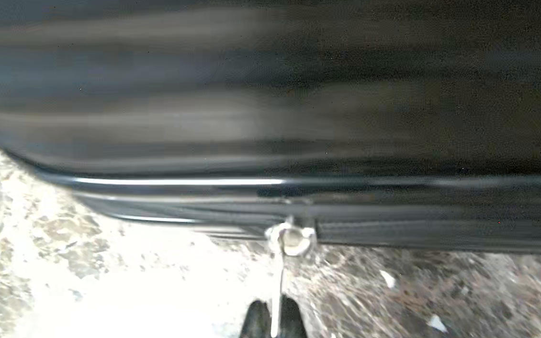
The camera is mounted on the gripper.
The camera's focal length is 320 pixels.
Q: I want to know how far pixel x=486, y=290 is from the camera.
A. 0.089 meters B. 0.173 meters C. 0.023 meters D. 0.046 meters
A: B
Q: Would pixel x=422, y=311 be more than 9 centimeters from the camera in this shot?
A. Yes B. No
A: A
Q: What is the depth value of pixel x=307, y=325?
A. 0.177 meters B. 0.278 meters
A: A
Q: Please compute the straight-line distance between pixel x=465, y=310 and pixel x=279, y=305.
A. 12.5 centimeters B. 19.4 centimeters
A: A
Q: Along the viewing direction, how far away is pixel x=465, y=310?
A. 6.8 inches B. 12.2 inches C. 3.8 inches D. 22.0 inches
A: A
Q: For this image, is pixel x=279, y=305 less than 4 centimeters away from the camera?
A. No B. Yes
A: A
